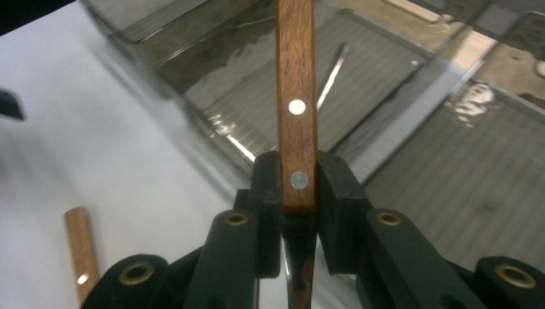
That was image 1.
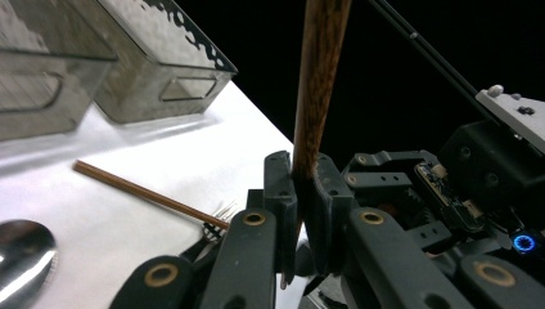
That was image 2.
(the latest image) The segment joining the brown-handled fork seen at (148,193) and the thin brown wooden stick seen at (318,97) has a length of 7.8 inches.
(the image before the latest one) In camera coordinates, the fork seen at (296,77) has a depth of 3.4 inches.
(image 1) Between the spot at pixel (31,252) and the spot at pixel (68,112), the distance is 5.9 inches.
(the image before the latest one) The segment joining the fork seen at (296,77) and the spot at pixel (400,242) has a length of 2.2 inches.
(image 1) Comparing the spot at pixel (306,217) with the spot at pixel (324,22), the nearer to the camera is the spot at pixel (306,217).
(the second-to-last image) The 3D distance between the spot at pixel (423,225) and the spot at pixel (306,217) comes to 7.2 inches.
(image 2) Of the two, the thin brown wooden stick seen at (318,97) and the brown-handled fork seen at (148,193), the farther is the brown-handled fork.
